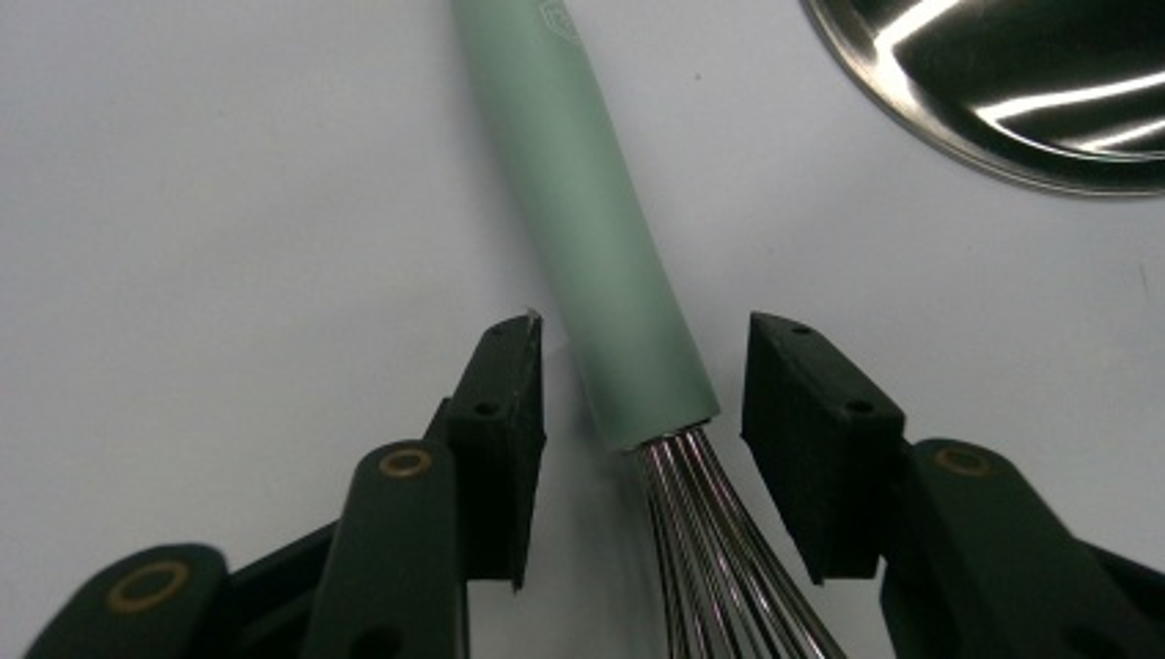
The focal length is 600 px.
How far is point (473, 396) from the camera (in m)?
0.075
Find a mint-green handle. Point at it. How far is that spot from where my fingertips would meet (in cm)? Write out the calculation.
Where the fingertips would meet: at (633, 369), depth ≈ 11.4 cm
Mint-green handle: at (644, 377), depth ≈ 10.1 cm
Ahead = object depth − fingertip depth = 10.1 − 11.4 = -1.3 cm
Right of the fingertips ≈ 0.1 cm
Down from the fingertips ≈ 0.1 cm
Straight-line distance = √(ahead² + right² + down²) = √((-1.3)² + 0.1² + 0.1²) = 1.3 cm
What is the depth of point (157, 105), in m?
0.136
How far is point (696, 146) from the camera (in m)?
0.139
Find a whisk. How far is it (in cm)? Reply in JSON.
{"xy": [737, 610], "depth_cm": 9.9}
